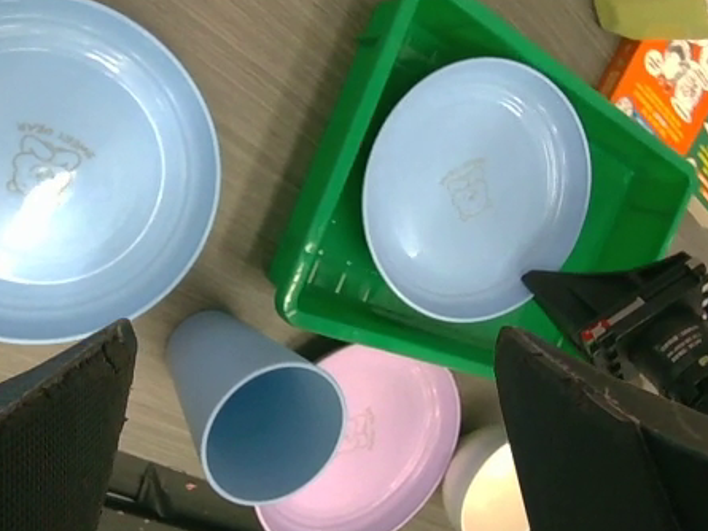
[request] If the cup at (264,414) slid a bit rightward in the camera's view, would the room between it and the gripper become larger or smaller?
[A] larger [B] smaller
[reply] B
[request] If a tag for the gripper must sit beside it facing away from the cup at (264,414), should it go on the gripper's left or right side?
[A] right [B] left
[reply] A
